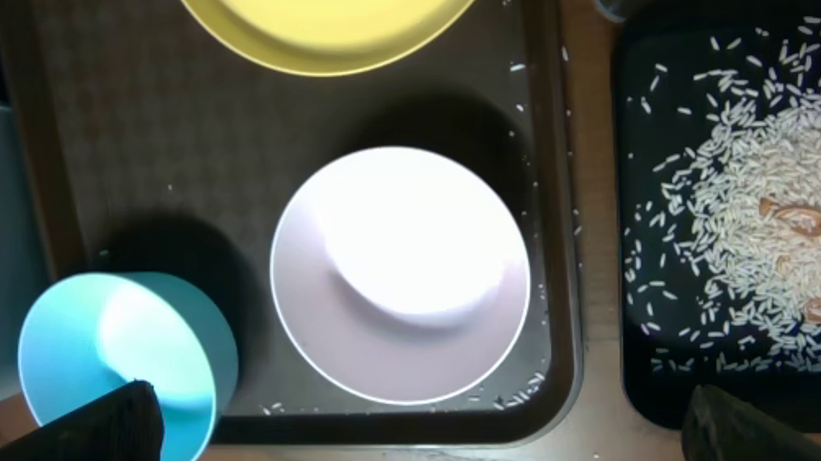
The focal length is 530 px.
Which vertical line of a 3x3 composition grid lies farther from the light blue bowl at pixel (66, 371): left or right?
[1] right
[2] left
1
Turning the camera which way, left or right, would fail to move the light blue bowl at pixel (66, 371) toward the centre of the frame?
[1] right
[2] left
1
